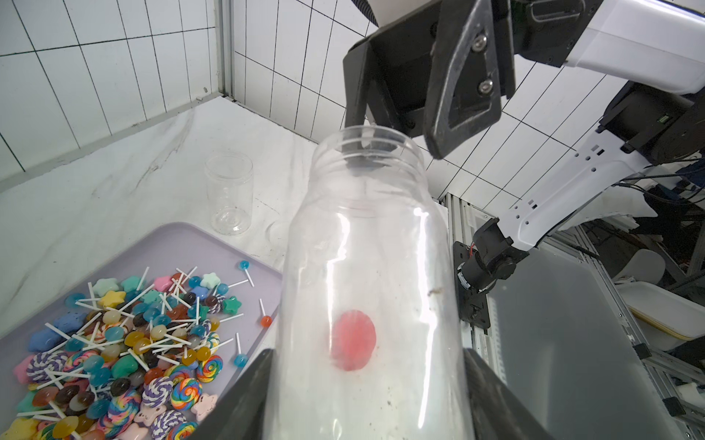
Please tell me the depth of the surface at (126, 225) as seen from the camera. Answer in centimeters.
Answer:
Approx. 36.6 cm.
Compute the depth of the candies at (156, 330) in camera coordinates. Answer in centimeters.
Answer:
Approx. 27.1 cm.
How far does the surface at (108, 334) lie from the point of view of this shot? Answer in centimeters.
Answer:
Approx. 26.0 cm.
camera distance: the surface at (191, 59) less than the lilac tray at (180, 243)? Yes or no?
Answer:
No.
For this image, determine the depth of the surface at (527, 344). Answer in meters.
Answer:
Approx. 0.502 m.
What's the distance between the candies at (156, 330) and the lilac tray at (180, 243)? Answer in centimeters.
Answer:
Approx. 14.2 cm.
